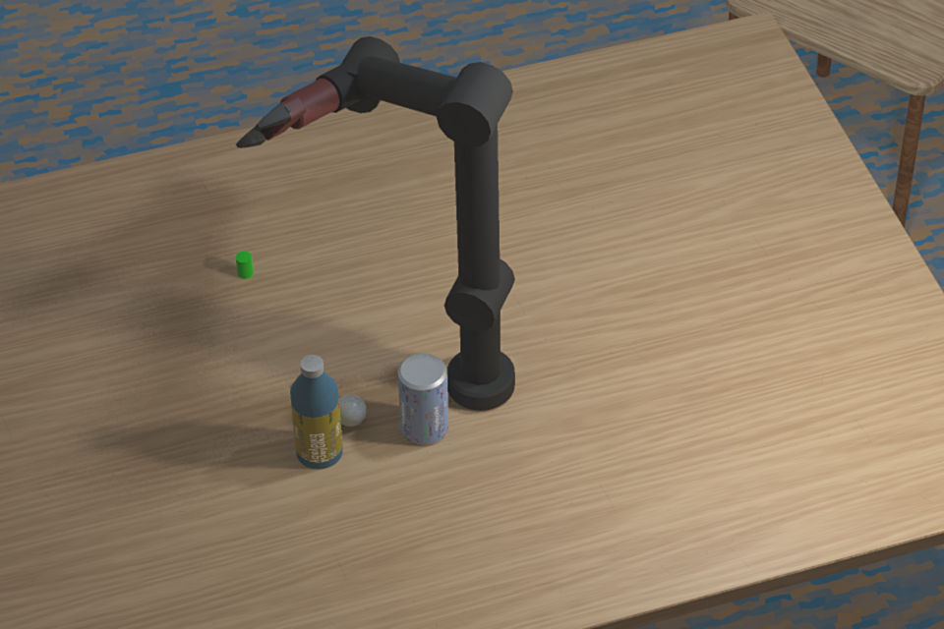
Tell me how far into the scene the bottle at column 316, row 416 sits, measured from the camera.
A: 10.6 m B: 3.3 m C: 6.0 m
B
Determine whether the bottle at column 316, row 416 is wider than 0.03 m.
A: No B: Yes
B
